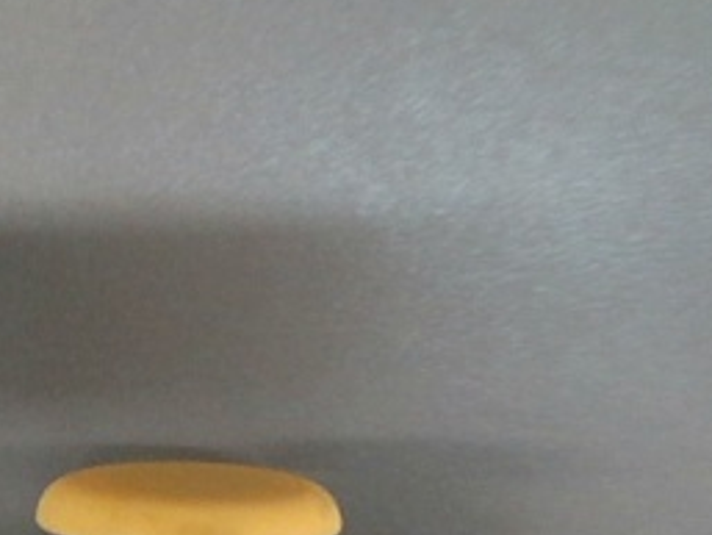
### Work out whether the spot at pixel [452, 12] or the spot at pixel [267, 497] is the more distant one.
The spot at pixel [452, 12].

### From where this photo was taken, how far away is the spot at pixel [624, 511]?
6.7 in.

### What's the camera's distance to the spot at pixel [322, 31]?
6.5 in.

